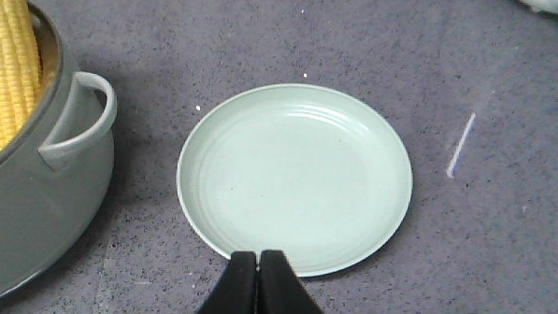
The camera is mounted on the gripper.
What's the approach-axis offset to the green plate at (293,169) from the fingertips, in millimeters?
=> 286mm.
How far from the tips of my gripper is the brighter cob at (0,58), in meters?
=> 0.286m.
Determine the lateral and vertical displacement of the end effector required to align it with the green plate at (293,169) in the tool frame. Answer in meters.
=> Right 0.032m, down 0.079m.
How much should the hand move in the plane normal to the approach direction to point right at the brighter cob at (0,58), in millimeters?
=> Left 175mm, up 27mm.
